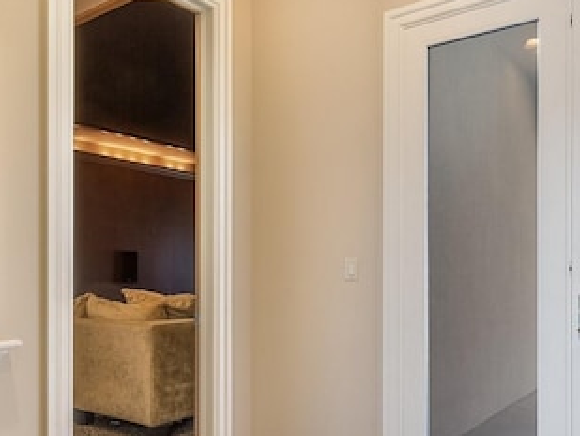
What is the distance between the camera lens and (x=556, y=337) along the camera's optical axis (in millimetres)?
2707

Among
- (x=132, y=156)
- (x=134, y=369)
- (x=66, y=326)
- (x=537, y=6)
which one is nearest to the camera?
(x=66, y=326)

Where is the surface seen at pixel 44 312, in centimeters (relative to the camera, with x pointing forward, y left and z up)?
(209, 91, -35)

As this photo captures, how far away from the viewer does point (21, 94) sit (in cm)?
209

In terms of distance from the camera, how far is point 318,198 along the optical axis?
3214 millimetres

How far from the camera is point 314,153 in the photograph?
10.6 ft

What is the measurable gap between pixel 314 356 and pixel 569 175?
1534mm

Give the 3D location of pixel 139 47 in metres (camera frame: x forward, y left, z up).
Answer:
(5.63, 1.43, 1.59)

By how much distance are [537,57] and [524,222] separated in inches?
30.5

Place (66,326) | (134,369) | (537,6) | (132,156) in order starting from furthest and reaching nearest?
(132,156) > (134,369) > (537,6) > (66,326)

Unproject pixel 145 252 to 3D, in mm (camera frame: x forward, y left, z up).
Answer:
(7860, 1977, -486)

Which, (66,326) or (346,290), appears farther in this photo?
(346,290)

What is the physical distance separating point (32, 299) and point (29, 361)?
8.8 inches

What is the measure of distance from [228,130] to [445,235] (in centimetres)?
125

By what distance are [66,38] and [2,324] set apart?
1.09 metres

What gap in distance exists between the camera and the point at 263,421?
10.1 feet

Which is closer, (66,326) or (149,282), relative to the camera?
(66,326)

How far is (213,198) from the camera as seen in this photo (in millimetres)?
2940

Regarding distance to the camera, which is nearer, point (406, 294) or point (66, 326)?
point (66, 326)

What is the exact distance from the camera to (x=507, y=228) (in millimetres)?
2920

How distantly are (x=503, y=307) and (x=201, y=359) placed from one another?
153cm

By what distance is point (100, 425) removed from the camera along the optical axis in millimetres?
4121

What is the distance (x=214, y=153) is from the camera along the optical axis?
296 centimetres
